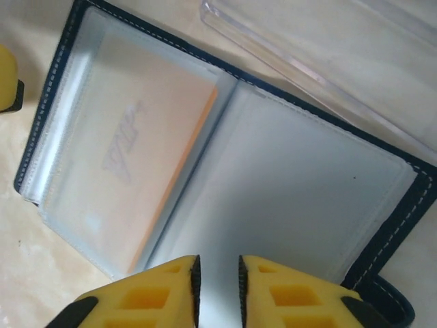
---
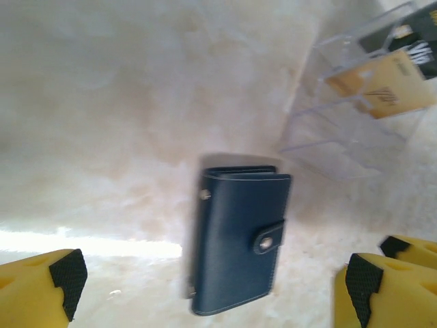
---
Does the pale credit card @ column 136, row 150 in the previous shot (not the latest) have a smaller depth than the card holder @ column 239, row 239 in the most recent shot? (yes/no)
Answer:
yes
